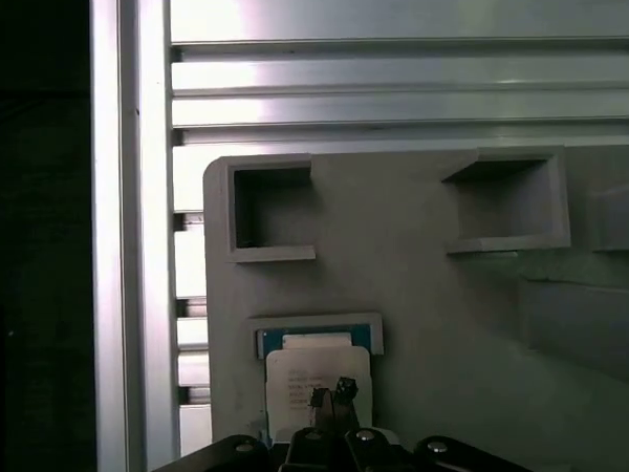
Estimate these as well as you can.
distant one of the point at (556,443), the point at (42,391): the point at (42,391)
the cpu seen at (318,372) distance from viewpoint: 16.9 cm
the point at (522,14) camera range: 20.3 cm
